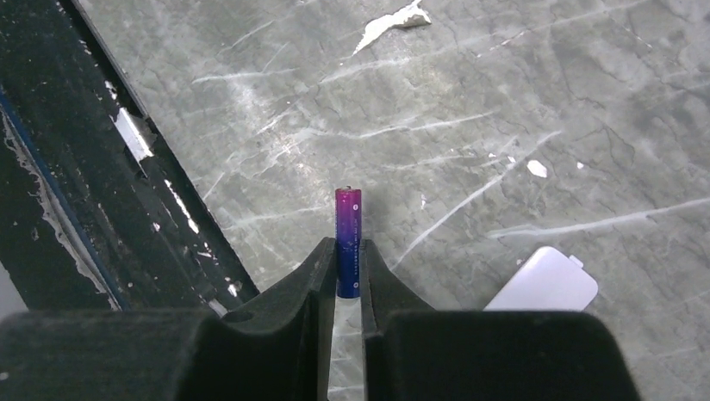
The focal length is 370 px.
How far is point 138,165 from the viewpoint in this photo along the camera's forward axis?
0.631 feet

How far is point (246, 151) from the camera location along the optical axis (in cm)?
17.7

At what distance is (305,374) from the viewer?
68 millimetres

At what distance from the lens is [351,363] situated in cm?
17.1

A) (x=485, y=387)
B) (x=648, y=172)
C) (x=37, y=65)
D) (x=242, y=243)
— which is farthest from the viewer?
(x=37, y=65)

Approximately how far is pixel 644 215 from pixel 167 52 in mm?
222

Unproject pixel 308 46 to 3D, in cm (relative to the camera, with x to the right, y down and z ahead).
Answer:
(-2.1, -6.9, 16.6)

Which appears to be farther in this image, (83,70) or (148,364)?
(83,70)

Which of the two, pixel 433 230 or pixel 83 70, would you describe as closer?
pixel 433 230

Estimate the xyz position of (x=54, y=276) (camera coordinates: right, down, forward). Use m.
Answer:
(-0.163, 0.041, 0.204)

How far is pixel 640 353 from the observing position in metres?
0.141

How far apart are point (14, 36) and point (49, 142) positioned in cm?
6.1

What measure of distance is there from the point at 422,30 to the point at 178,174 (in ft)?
0.439

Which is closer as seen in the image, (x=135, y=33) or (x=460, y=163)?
(x=460, y=163)

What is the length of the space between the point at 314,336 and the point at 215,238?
12.3 cm

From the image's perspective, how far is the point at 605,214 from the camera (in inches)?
5.55

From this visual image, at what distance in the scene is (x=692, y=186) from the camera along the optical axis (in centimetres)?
13.3

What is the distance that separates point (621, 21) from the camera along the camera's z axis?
0.136m

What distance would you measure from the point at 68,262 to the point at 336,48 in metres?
0.181

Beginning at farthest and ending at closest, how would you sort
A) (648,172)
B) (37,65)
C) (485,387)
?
(37,65), (648,172), (485,387)

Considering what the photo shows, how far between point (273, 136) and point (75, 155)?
0.377 feet

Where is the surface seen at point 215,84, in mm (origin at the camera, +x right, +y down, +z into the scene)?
(-67, -55, 179)

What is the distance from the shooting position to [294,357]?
0.058 meters
